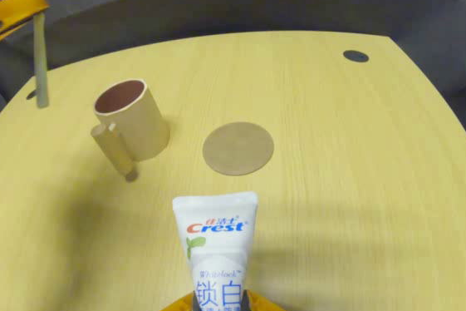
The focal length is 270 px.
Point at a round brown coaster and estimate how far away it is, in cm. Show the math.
Pixel: (238, 144)
Endpoints: (203, 148), (272, 148)
Span in pixels = 272 - 203 = 69 px
Physical span ≈ 9.4 cm
Distance = focal length · physical span / span in pixels = 270 · 9.4 / 69 = 36.8 cm
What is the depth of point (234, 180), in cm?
33.2
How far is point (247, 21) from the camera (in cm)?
54.9
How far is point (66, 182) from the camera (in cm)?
39.5
